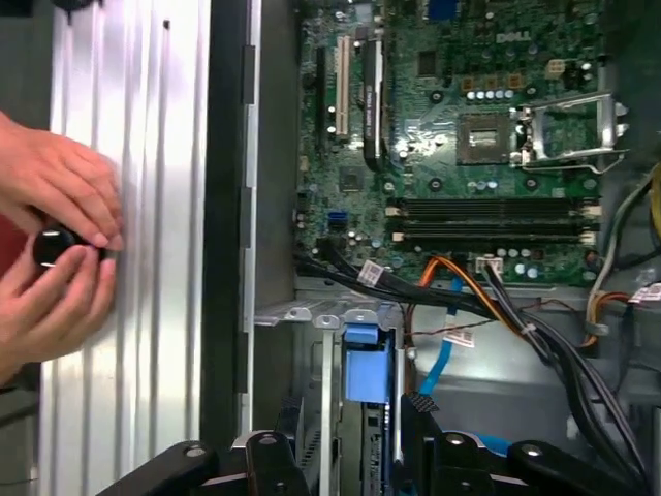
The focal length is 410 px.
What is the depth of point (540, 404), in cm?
33.9
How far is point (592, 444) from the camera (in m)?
0.223
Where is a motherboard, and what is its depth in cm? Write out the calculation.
Pixel: (458, 118)
Endpoints: (300, 135), (614, 143)
Span in pixels = √((614 - 300)² + (143 - 135)²) = 314 px
Physical span ≈ 24.6 cm
Distance = focal length × physical span / span in pixels = 410 × 24.6 / 314 = 32.1 cm
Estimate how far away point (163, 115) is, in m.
0.422
